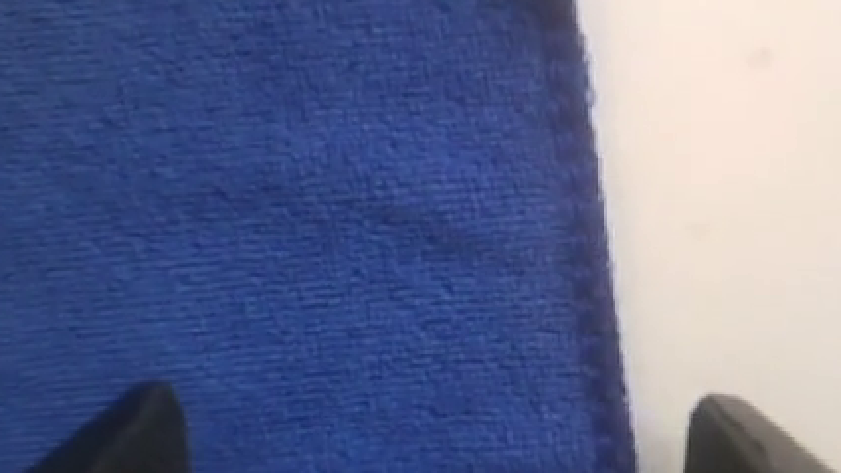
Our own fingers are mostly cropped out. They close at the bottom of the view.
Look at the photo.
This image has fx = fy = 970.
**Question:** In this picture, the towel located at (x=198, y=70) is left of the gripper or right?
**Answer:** Left.

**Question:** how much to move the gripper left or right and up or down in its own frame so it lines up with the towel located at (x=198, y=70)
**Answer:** Left 3.1 cm / up 4.3 cm.

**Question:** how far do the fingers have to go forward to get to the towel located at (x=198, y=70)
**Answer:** Around 3.0 cm.

